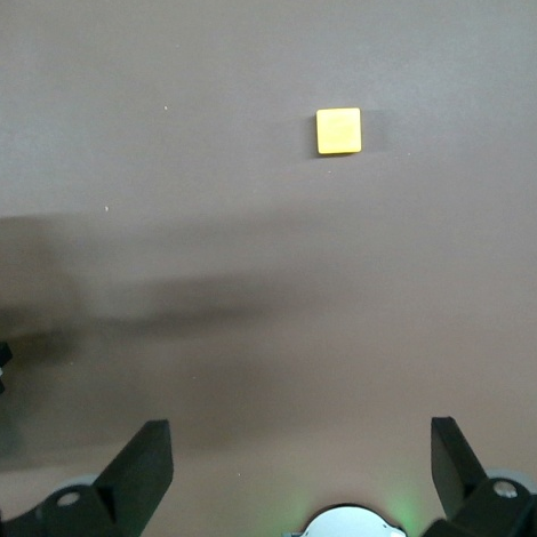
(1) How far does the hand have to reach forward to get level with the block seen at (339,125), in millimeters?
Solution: 381 millimeters
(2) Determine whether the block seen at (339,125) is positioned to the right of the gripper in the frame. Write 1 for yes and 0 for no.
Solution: 1
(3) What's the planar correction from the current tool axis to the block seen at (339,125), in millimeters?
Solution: 25 millimeters to the right, then 182 millimeters up
